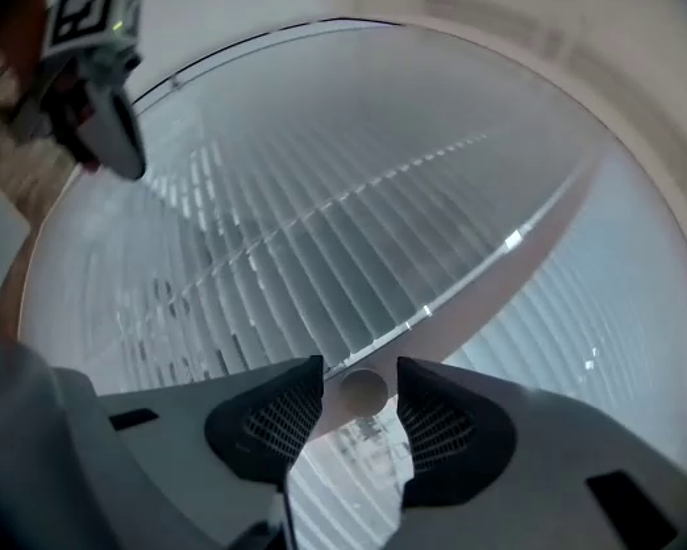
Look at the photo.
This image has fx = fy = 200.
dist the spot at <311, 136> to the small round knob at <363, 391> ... 12.1 inches
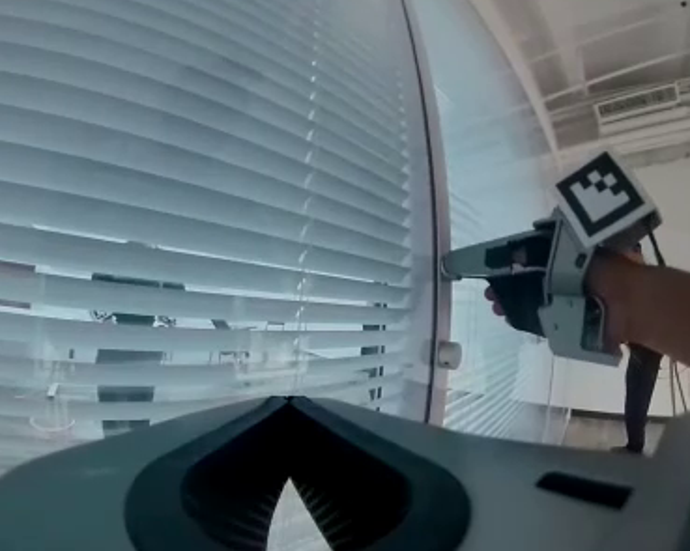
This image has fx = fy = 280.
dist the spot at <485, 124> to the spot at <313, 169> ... 21.8 inches
